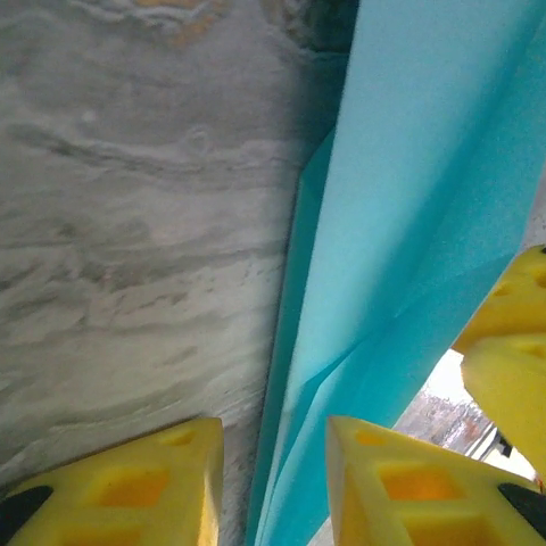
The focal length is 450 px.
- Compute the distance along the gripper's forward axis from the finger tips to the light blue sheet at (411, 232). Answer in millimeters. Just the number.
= 38
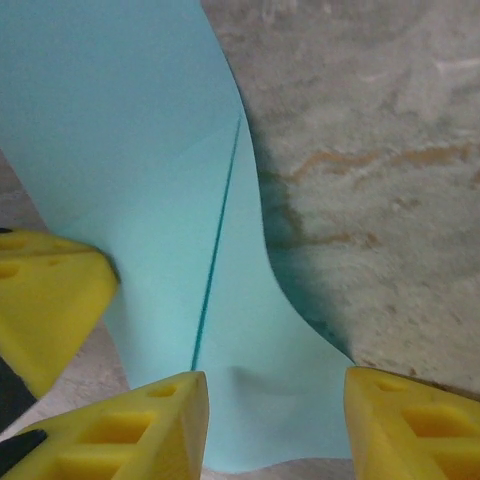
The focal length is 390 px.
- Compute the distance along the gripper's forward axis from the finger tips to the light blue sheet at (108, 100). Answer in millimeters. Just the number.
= 38
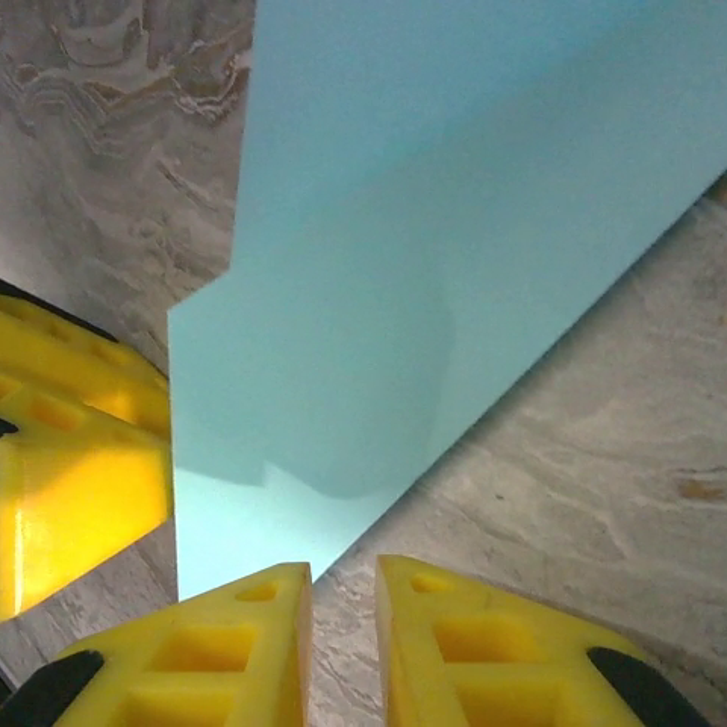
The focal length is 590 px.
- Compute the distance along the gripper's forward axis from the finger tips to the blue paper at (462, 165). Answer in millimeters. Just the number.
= 25
